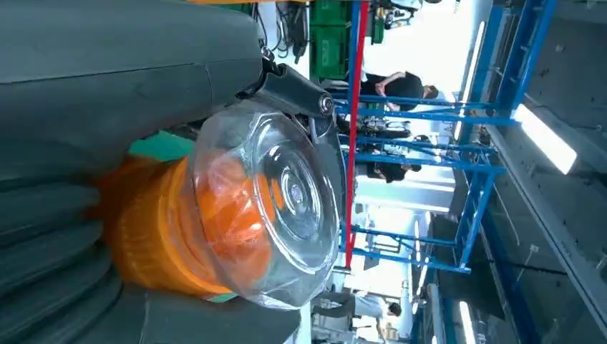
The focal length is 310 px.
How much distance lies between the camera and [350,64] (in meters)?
2.44

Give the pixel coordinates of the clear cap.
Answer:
(272,201)
